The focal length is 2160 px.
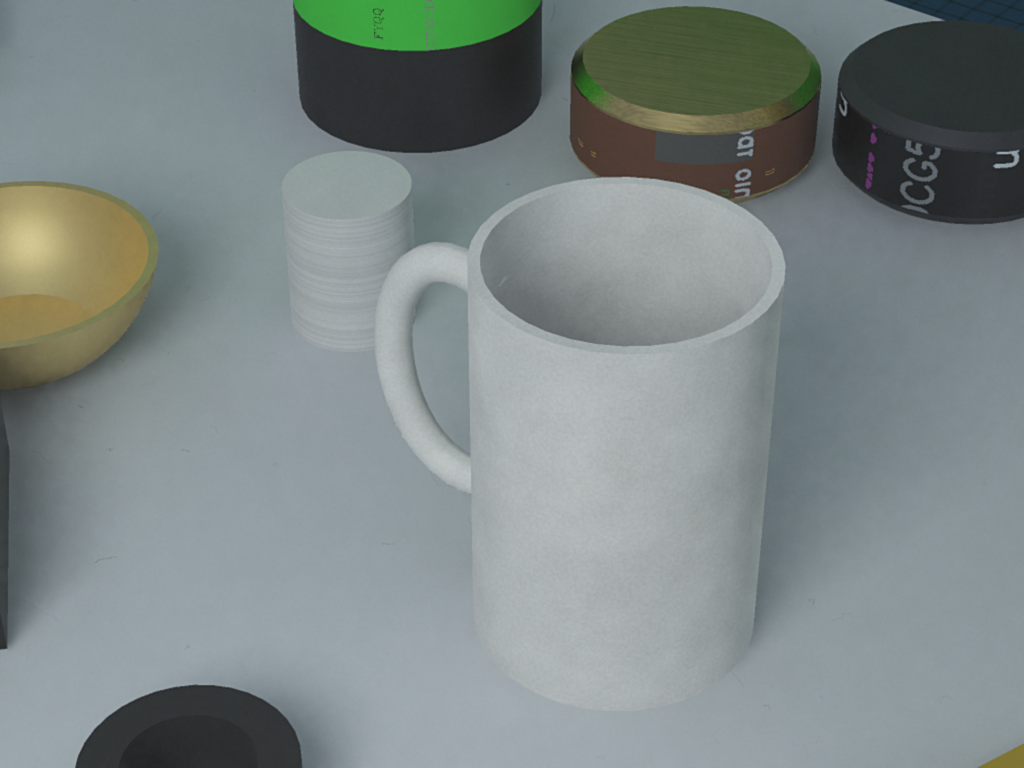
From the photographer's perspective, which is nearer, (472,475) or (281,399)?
(472,475)

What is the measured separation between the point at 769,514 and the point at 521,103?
8.80 inches

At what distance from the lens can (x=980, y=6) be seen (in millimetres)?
2300

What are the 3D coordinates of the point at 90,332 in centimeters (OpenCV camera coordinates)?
(-12.0, -1.5, 61.7)

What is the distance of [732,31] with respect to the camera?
748 millimetres

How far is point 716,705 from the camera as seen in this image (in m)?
0.538

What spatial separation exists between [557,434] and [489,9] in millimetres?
275

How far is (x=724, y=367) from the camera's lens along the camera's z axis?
1.578 feet

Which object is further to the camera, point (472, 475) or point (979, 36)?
point (979, 36)

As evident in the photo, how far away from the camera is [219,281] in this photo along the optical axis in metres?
0.688

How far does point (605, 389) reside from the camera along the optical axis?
47.7 centimetres

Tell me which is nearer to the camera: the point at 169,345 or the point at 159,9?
the point at 169,345

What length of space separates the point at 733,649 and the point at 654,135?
0.719ft

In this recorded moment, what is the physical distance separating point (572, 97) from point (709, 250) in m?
0.217

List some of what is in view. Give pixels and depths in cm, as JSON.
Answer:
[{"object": "mug", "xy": [605, 433], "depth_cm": 48.5}, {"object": "can", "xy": [695, 101], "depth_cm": 70.9}]

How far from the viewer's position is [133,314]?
2.078 feet

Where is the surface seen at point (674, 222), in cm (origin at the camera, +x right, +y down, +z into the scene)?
(4.0, -4.0, 53.0)

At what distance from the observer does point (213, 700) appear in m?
0.514
